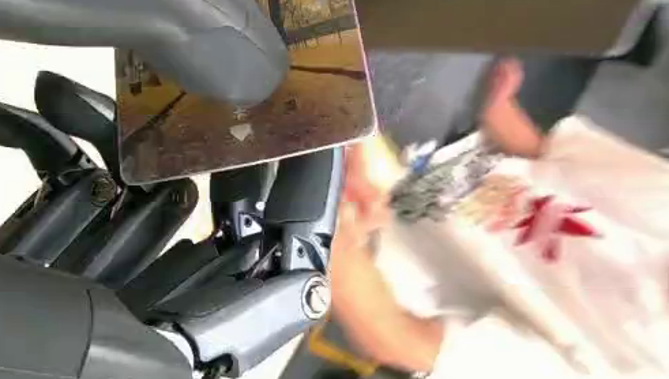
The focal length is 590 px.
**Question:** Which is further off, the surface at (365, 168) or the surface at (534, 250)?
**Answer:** the surface at (534, 250)

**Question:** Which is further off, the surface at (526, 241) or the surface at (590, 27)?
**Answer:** the surface at (526, 241)

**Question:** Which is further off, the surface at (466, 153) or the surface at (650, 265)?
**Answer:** the surface at (466, 153)

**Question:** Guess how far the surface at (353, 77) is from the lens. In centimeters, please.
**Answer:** 12.2 centimetres

